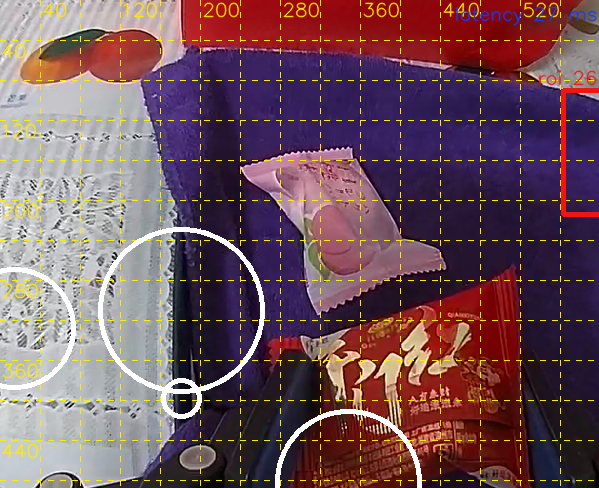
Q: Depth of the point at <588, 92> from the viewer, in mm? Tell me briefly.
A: About 298 mm.
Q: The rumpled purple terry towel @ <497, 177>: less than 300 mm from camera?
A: yes
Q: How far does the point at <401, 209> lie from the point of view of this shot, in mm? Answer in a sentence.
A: That's 211 mm.
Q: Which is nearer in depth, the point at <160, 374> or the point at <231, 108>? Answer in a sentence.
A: The point at <160, 374> is closer.
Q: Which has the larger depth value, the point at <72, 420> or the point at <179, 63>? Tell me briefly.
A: The point at <179, 63>, by depth.
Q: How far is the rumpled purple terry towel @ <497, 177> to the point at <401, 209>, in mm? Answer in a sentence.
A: That's roughly 59 mm.
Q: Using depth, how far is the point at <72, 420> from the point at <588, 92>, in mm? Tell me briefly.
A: Around 361 mm.
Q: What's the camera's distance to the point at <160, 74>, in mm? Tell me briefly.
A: Roughly 195 mm.
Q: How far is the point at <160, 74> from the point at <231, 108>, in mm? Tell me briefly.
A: 35 mm
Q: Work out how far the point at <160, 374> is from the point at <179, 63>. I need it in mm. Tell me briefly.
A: About 122 mm apart.
